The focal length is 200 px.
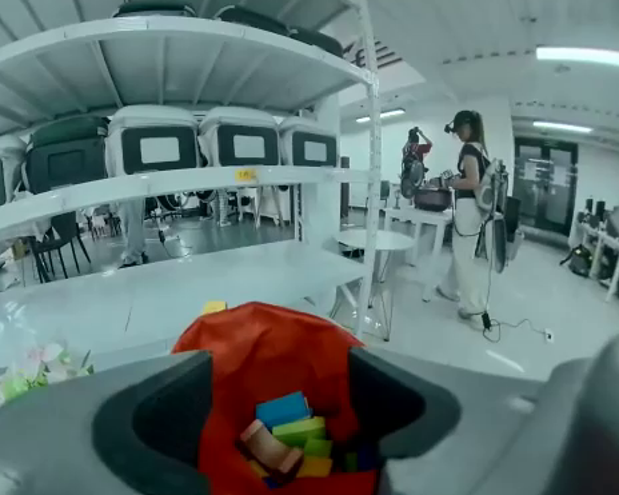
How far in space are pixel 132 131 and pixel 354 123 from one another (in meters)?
5.087

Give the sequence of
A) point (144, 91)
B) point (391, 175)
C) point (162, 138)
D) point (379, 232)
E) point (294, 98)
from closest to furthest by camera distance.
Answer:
point (162, 138), point (144, 91), point (294, 98), point (379, 232), point (391, 175)

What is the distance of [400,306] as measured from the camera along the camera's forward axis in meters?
1.686

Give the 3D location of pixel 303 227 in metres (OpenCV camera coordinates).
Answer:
(-0.040, -0.137, 1.356)

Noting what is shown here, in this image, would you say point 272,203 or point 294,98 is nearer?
point 294,98

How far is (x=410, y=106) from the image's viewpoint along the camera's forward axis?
3.471 meters

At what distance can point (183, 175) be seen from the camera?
0.401m

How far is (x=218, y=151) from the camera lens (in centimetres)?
57.8

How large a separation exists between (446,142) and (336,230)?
3485 mm

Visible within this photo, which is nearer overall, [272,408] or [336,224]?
[272,408]

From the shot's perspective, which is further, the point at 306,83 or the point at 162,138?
the point at 306,83

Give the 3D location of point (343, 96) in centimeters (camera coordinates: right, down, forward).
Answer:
(82.3, -328.6, 382.6)

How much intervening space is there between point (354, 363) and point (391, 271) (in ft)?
8.050

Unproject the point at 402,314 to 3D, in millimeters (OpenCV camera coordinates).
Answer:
(783, 549, 1582)

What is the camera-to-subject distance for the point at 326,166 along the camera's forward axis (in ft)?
2.855

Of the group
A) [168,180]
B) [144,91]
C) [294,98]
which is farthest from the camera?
[294,98]

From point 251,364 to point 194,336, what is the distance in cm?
6.4

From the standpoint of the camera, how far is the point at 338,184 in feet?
4.423

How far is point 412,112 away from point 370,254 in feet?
13.678

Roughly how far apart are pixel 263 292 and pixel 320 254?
494mm

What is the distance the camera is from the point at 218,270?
2.723 feet

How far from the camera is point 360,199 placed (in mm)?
4609

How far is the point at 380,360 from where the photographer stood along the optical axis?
2.82 inches
